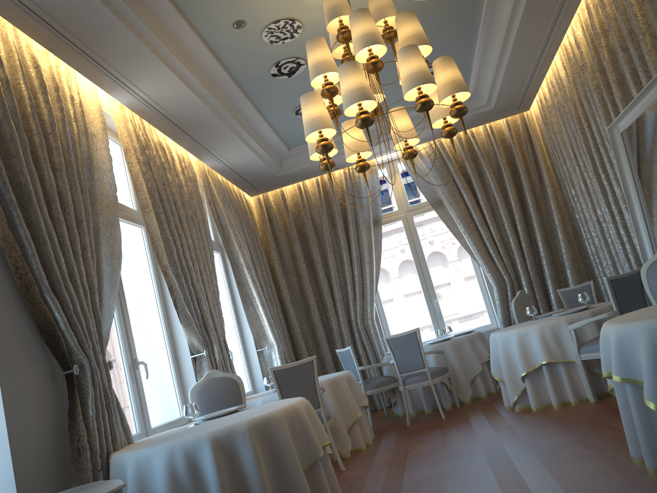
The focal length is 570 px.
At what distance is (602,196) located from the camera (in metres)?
7.56

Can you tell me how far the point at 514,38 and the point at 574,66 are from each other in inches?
44.5

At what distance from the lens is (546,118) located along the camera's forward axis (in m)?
8.92

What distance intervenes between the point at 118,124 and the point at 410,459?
4414mm

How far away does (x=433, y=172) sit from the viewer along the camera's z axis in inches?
377

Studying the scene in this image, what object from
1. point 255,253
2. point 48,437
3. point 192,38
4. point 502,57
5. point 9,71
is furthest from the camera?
point 255,253

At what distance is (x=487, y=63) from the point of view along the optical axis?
25.2 ft

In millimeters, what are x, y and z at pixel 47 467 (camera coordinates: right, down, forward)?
(-1789, 1405, 3617)

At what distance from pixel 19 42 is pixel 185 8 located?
1.38 meters

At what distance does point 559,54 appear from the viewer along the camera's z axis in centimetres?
761

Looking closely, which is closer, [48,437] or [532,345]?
[48,437]

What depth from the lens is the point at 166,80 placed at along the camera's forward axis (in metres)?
5.61

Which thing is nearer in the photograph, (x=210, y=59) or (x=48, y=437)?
(x=48, y=437)

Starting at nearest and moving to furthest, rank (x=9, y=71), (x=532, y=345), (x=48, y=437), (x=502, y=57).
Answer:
(x=48, y=437) < (x=9, y=71) < (x=532, y=345) < (x=502, y=57)

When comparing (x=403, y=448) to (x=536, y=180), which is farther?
(x=536, y=180)

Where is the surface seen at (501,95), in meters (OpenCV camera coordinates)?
(2.57, -2.24, 8.46)

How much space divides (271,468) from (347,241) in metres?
6.46

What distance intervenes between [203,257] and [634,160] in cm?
485

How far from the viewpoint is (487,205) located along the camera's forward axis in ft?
30.6

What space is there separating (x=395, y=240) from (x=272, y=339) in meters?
8.66

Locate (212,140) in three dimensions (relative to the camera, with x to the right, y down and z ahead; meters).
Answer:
(-1.49, -1.35, 7.30)

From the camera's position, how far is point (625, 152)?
5.95 metres

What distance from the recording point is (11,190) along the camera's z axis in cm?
377
